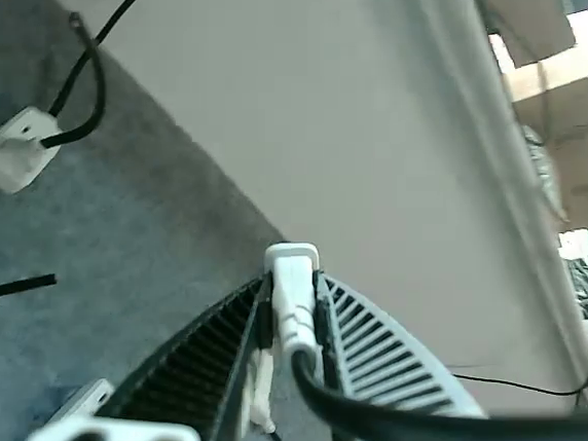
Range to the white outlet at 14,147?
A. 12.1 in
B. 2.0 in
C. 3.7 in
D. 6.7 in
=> A
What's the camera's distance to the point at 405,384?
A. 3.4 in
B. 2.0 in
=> A
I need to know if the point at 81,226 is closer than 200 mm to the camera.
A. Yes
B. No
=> B
